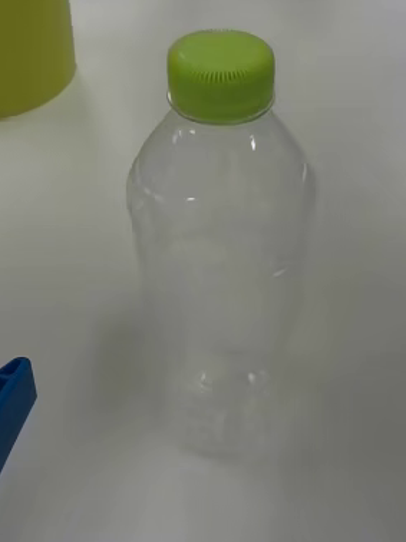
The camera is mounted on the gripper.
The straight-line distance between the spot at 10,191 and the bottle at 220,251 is 0.292 meters.
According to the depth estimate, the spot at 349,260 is 0.371 meters from the camera.
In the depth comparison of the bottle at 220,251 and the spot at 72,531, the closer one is the bottle at 220,251.
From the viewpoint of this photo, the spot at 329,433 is 0.297 meters away.
